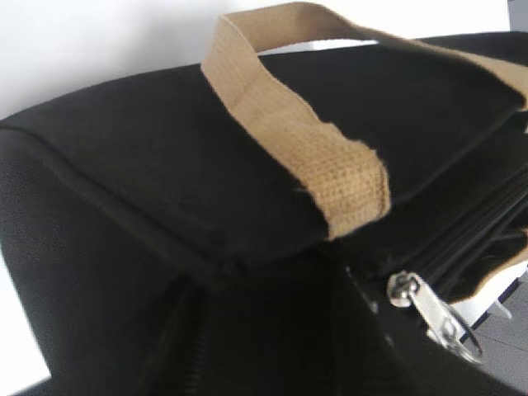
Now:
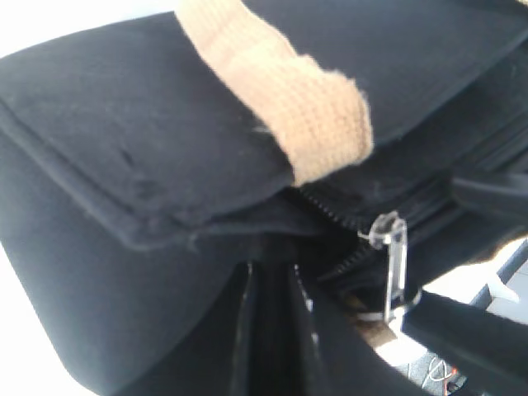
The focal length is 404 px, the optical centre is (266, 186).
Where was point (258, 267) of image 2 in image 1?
moved
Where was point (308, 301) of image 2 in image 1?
on the gripper
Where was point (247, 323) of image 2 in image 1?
on the gripper
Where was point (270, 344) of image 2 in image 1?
moved
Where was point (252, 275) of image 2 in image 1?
on the gripper
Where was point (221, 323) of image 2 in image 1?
on the gripper
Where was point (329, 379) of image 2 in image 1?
on the gripper
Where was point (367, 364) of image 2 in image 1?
on the gripper
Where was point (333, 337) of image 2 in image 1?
on the gripper
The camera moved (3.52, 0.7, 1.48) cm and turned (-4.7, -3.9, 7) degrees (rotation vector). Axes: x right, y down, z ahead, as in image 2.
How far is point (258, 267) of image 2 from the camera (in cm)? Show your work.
Same point in image 1: it moved, so can't triangulate
Depth ~ 10.9 cm
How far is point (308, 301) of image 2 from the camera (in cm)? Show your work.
Same point in image 1: it moves with the camera, so can't triangulate
Depth ~ 9.3 cm
